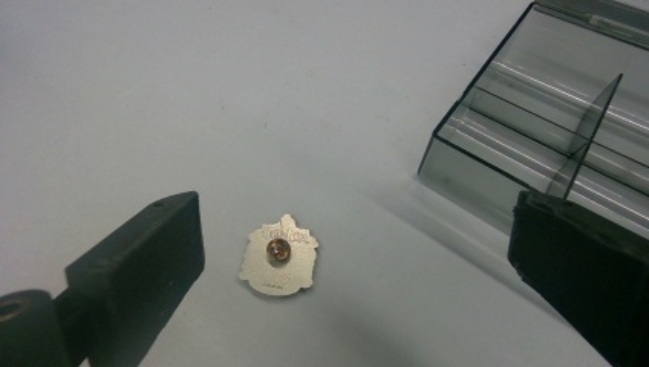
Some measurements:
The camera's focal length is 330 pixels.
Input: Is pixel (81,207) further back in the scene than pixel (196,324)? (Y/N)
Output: Y.
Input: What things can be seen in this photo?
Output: A small metal pin badge, a clear plastic tray with dividers, and dark gripper fingers, all over a pale surface.
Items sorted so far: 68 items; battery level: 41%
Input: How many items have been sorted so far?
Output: 68 items
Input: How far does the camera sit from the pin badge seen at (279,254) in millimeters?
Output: 156
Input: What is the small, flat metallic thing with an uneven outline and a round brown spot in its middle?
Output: It looks like a metal pin badge lying face down.
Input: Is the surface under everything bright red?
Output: No, it's a pale grey-white.
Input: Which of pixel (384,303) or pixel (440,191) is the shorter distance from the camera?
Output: pixel (384,303)
